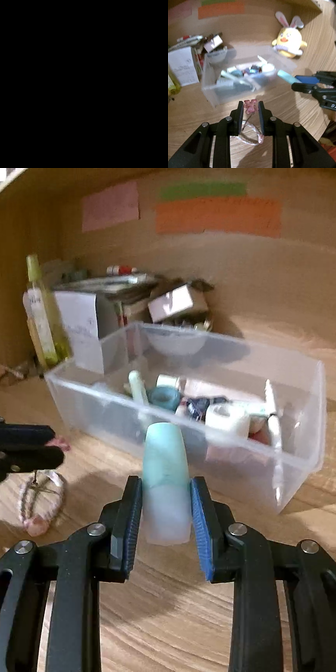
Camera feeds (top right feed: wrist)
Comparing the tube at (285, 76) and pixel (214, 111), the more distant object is pixel (214, 111).
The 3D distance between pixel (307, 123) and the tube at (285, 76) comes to 6.0 inches.
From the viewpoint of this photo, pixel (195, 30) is 8.5 inches away.
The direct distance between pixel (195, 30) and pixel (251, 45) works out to 12.0 inches.
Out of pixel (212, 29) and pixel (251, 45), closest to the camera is pixel (212, 29).
